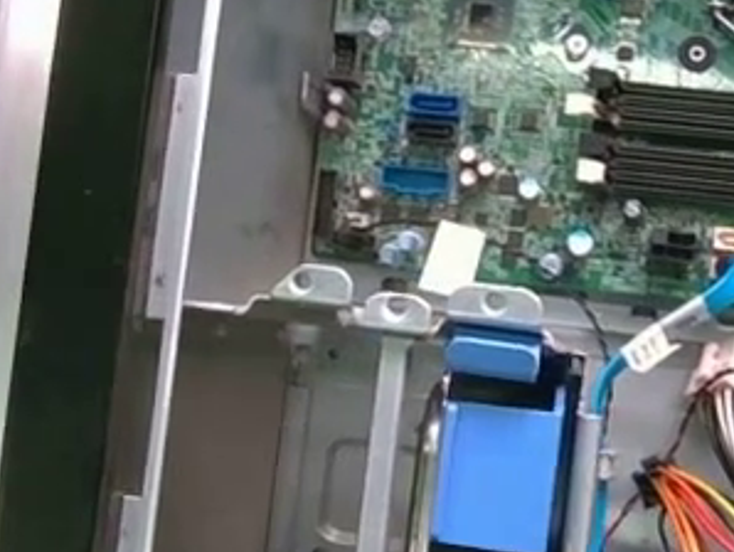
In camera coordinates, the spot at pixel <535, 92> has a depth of 32 cm.
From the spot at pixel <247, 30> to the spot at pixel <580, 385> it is 14 cm.
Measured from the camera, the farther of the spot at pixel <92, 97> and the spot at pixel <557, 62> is the spot at pixel <557, 62>.
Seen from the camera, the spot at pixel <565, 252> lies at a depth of 32 cm.
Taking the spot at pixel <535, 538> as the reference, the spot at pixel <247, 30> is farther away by 10 cm.
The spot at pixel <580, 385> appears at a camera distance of 19 cm.
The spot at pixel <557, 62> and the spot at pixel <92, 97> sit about 18 cm from each other.
